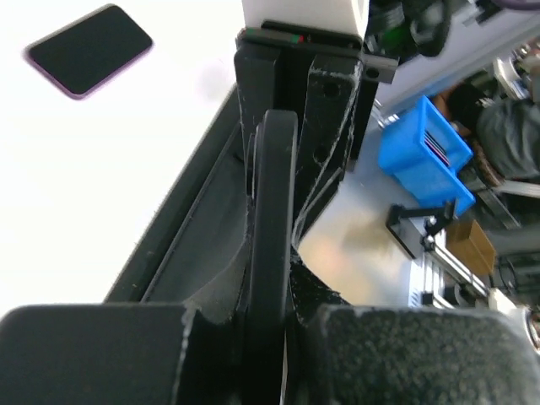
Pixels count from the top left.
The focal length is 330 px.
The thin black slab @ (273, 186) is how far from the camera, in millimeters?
Somewhere near 83 mm.
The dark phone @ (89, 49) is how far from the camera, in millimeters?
Somewhere near 391 mm.
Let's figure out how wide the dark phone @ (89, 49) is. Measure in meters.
0.075 m wide.
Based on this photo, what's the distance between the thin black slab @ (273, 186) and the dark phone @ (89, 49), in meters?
0.420 m or so.
